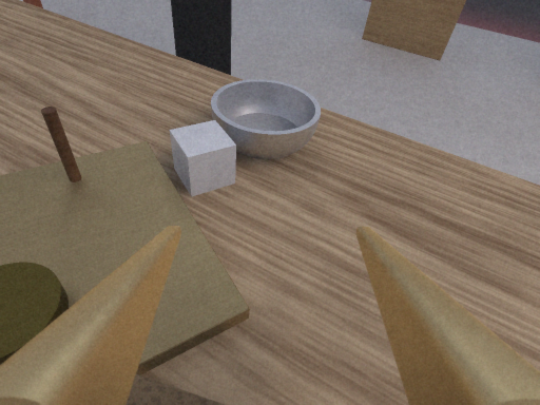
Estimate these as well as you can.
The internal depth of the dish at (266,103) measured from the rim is 27 millimetres.
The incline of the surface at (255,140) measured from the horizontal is 86 degrees.
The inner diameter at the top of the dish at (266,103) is 81 millimetres.
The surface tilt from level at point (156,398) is 0 degrees.
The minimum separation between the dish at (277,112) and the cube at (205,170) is 5 millimetres.
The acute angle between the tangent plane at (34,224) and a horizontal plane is 0 degrees.
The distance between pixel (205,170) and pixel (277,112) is 119 millimetres.
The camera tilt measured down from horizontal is 44 degrees.
